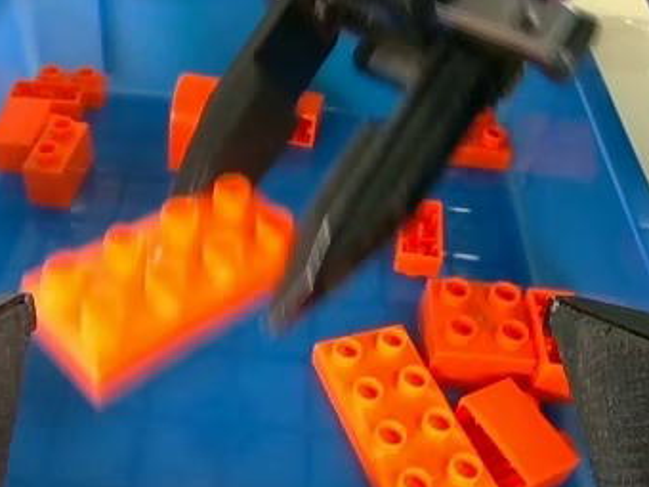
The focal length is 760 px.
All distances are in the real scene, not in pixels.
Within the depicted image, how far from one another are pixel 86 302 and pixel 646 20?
0.395 metres

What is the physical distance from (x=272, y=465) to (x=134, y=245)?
0.082 m

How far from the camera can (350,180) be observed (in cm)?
16.1

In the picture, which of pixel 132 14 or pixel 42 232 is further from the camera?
pixel 132 14

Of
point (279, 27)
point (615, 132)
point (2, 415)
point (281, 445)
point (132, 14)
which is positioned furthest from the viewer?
point (132, 14)

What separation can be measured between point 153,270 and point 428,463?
0.095m

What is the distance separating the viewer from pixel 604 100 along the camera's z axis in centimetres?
26.2

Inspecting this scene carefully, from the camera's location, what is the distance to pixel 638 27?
1.436 ft

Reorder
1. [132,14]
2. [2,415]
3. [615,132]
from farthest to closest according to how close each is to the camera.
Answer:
[132,14], [615,132], [2,415]

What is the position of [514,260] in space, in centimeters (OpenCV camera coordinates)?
(6.6, 0.7, 27.6)

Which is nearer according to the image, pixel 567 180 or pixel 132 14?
pixel 567 180

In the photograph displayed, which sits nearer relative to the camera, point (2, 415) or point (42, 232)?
point (2, 415)

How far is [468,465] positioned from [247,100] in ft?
0.363

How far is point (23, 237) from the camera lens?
0.252 meters

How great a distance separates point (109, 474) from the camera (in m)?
0.197

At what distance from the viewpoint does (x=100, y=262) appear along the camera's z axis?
0.156 meters

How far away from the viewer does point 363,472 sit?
20.9 cm

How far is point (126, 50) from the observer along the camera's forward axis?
306mm

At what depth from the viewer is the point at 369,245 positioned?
0.161 metres

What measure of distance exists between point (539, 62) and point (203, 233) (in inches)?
2.97

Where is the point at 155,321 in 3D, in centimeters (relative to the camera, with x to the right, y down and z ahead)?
(-3.5, 1.6, 15.1)

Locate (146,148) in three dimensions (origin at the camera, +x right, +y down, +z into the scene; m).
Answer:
(-0.071, -0.038, 0.294)
